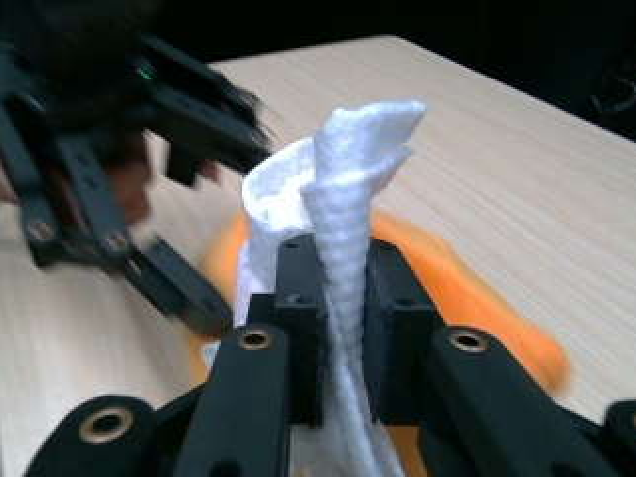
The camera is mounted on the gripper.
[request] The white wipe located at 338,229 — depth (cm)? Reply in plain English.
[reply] Along the camera's viewing axis, the white wipe located at 338,229 is 8.9 cm out.
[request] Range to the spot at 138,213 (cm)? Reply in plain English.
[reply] From the viewpoint of this photo, the spot at 138,213 is 21.7 cm away.
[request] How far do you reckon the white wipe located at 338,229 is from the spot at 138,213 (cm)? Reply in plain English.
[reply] The white wipe located at 338,229 and the spot at 138,213 sit about 16.1 cm from each other.
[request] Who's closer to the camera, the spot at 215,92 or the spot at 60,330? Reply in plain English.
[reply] Measured from the camera, the closer of the spot at 215,92 and the spot at 60,330 is the spot at 215,92.
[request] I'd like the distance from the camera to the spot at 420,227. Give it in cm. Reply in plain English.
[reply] In this image, the depth of the spot at 420,227 is roughly 33.8 cm.
